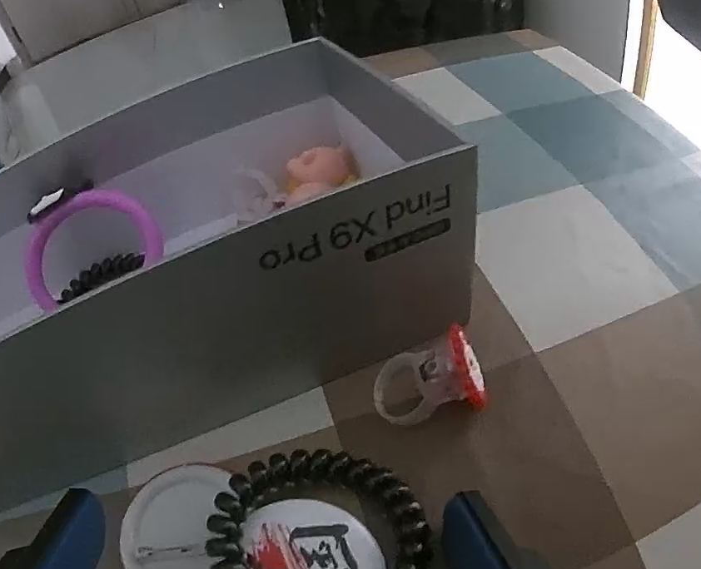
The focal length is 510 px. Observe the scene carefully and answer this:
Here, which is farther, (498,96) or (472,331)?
(498,96)

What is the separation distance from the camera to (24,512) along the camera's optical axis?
0.409ft

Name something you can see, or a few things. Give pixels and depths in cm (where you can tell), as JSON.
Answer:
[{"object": "black coil bracelet", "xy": [321, 545]}, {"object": "grey box", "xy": [189, 333], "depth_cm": 11.2}]

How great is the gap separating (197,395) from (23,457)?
54 mm

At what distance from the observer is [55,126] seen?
1359 mm

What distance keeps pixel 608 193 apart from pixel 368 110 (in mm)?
103

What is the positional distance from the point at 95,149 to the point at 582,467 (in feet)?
0.606

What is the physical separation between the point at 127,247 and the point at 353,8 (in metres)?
0.404

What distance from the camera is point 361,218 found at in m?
0.111

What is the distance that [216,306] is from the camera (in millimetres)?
110

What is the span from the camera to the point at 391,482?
11.9cm

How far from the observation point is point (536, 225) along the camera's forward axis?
0.181 m

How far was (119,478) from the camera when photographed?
13.2 cm

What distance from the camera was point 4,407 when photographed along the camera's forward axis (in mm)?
101

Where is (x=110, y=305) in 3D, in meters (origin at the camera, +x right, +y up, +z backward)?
(-0.049, -0.003, -0.098)

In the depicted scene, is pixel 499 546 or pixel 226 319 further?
pixel 226 319

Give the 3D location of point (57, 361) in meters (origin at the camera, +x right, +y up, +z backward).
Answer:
(-0.065, -0.016, -0.100)

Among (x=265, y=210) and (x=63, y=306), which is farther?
(x=265, y=210)
